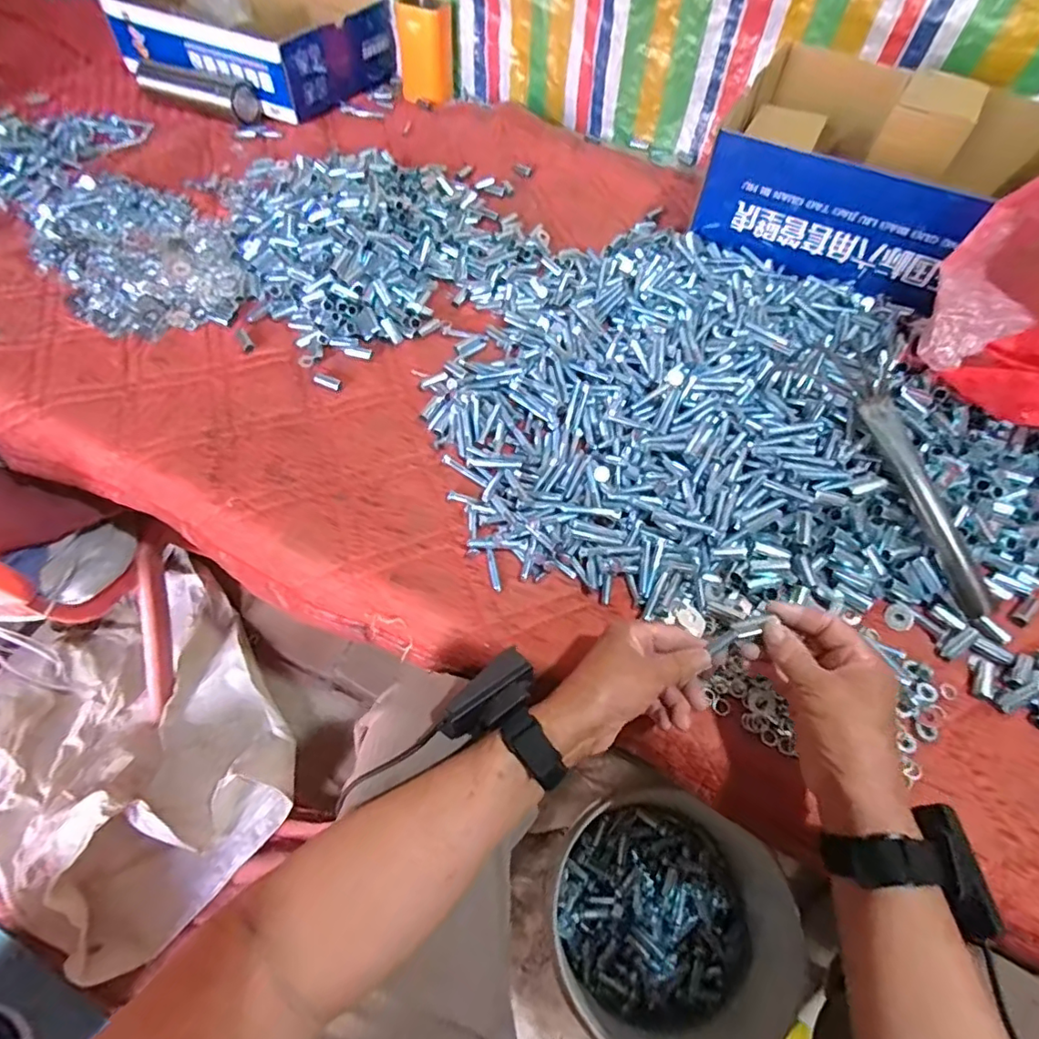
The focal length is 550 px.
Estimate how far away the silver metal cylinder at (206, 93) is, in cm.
98.2
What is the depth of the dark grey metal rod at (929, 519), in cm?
51.8
